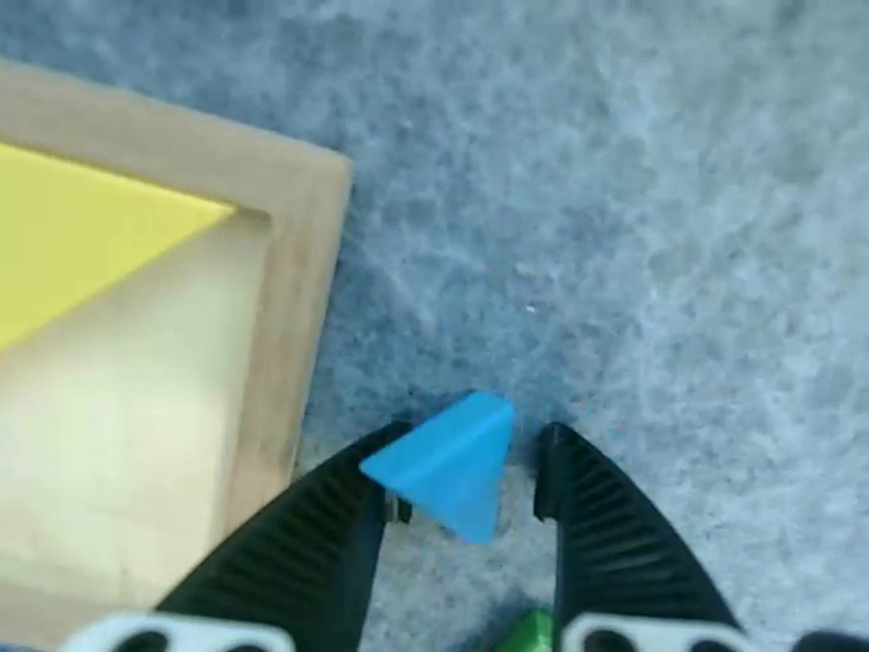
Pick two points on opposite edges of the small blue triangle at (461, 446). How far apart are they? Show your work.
Physical span ≈ 2.4 cm
Edge pixels: (421, 509), (495, 395)
Apparent span = √((495 − 421)² + (509 − 395)²) = 136 px
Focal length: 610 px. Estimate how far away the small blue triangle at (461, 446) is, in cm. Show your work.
Depth = focal length × physical span / apparent span = 610 × 2.4 / 136 = 10.8 cm
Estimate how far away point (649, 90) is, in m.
0.09
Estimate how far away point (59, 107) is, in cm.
8.6
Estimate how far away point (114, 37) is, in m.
0.09
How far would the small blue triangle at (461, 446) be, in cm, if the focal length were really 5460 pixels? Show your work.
Depth = focal length × physical span / apparent span = 5460 × 2.4 / 136 = 96.4 cm
